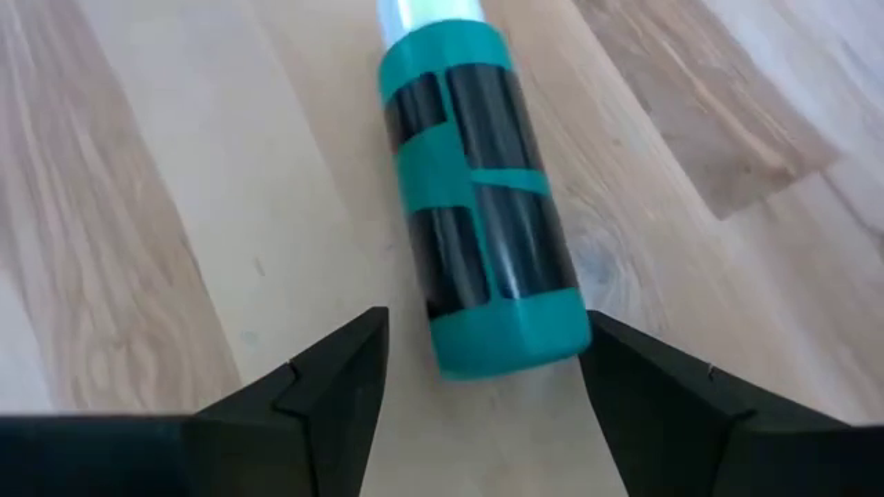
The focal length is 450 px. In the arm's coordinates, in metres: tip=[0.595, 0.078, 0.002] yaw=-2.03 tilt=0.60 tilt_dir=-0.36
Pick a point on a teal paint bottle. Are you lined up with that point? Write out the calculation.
Teal paint bottle: pixel (475, 207)
Where the gripper would land if lowered straight down: (484, 328)
Error right in the picture ≈ -0.002 m
Error up in the picture ≈ 0.020 m
Picture right, in the arm's axes = (cos(yaw), sin(yaw)) = (cos(-2.03), sin(-2.03)) = (-0.443, -0.896)
Picture up, in the arm's axes = (-sin(yaw), cos(yaw)) = (0.896, -0.443)
Move = error right · picture right + error up · picture up = -0.002 · (-0.443, -0.896) + 0.020 · (0.896, -0.443) = (0.019, -0.007) m
New position = tip + move = (0.595, 0.078) + (0.019, -0.007) = (0.614, 0.071) m
Distance to move = √(0.019² + (-0.007)²) = 0.02025 m
Lined up (within 0.02 m)? 0.02025 ≥ 0.02, so no
